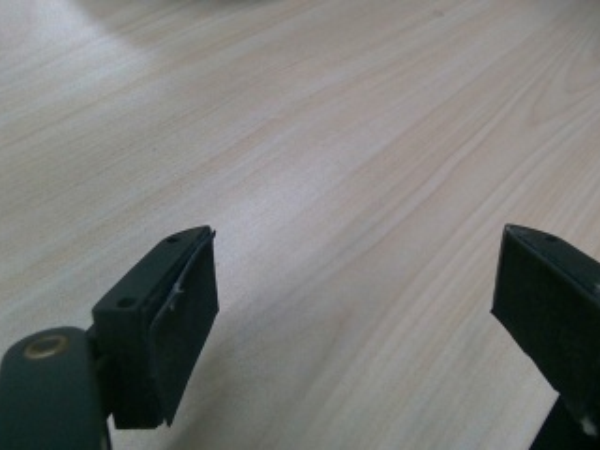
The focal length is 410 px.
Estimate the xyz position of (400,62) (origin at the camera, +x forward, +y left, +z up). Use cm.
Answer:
(19.8, -5.0, 8.0)

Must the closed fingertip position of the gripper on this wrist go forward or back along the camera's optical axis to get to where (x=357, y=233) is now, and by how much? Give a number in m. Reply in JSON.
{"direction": "forward", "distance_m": 0.038}

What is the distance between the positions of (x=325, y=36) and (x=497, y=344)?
156 mm

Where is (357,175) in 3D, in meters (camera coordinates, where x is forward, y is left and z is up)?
(0.163, -0.023, 0.020)

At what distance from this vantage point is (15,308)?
12.1cm

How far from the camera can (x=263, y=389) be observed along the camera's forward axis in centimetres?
12.2

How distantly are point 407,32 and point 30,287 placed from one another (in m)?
0.201

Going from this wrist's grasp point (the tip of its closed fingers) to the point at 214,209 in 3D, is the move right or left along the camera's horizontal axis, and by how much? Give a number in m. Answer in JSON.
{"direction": "left", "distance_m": 0.045}

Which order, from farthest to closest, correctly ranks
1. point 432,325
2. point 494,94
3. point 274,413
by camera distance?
point 494,94 → point 432,325 → point 274,413

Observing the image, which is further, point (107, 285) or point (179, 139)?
point (179, 139)

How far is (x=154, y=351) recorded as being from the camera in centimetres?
6.8

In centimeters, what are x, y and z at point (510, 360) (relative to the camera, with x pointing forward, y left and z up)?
(13.8, -7.4, -4.8)

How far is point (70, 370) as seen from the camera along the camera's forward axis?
59 mm

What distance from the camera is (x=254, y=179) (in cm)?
15.4

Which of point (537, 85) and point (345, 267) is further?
point (537, 85)

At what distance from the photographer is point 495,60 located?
213 millimetres

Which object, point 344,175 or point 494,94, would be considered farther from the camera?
point 494,94

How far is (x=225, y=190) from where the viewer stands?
0.150 m

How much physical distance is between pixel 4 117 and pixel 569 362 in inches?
7.23

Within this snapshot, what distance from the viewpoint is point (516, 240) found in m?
0.087

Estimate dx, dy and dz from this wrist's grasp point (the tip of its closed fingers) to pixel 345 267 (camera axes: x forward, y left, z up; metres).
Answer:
(0.031, -0.002, -0.007)

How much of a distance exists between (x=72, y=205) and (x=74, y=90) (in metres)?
0.050

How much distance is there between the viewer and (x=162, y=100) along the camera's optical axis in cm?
16.3

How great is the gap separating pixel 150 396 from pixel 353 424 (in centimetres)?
7.4

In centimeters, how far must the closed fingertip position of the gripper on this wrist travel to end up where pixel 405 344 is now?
4.5

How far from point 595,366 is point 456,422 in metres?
0.071

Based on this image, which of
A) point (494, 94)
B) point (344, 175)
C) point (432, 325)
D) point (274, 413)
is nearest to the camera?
point (274, 413)
